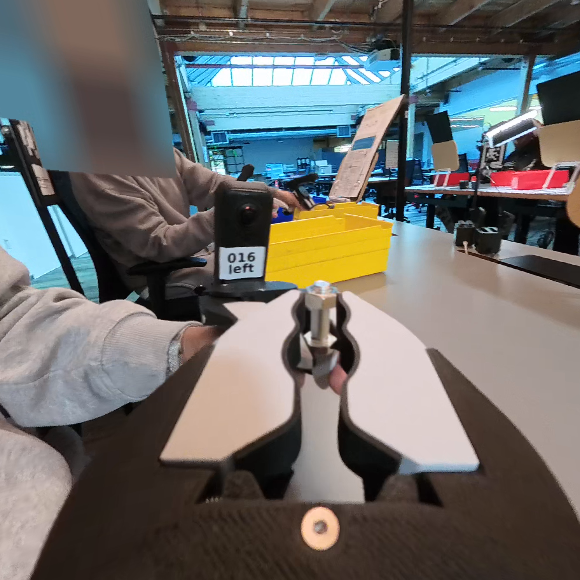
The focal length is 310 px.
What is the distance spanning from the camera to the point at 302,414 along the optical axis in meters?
0.294

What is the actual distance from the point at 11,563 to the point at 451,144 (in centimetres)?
308.8

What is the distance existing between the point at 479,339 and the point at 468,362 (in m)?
0.060

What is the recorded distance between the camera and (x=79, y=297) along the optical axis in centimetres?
37.7

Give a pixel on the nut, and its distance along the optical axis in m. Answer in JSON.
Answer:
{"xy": [320, 300], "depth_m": 0.149}

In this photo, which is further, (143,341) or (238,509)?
(143,341)

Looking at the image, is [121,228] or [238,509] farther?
[121,228]

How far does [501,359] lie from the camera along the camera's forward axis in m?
0.331

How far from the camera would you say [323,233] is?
2.636ft

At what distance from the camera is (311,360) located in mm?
153

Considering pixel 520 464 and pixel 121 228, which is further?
pixel 121 228

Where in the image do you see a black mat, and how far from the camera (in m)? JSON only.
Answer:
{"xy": [575, 282], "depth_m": 0.504}

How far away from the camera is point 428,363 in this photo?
0.085 m

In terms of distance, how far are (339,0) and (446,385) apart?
675.4 cm

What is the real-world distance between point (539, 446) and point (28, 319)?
0.466 m

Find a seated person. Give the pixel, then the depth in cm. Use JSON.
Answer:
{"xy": [143, 214], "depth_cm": 89.3}

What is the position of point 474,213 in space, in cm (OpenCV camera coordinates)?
(50.5, -20.1, 81.4)

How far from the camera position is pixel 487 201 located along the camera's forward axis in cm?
222.3

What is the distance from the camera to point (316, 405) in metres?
0.302

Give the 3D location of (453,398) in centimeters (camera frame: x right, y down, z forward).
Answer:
(4.2, 2.8, 7.4)
